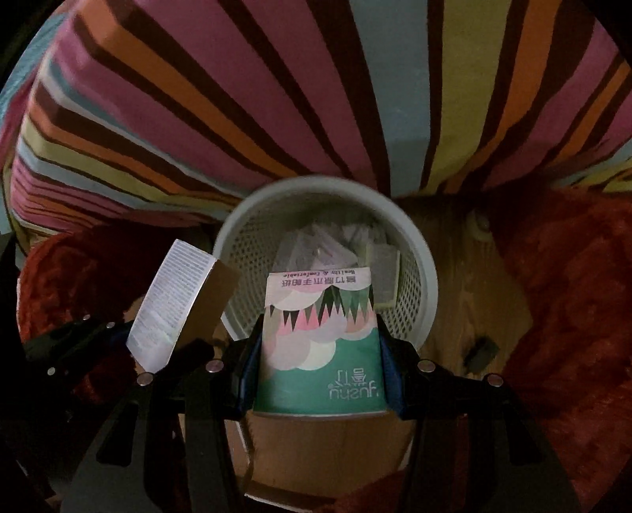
(1) Would you say the wooden floor at (454, 245) lies more than 30 in from where the camera is? True or false?
Solution: false
(2) At what distance from the camera does the point at (500, 348) appear, in inches?
Solution: roughly 15.3 in
(3) Please tell me the depth of the green tissue pack at (324, 339) as seen from the camera. Answer in inches.
Solution: roughly 3.7 in
